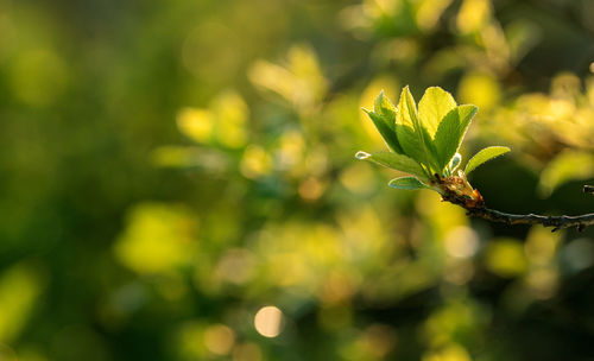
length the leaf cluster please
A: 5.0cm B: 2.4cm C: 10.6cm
A
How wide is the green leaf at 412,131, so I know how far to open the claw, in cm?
0.9cm
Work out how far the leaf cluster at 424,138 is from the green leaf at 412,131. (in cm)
0.5cm
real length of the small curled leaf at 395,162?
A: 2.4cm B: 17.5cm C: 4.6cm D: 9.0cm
A
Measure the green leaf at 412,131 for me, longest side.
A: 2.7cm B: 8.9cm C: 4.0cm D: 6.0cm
A
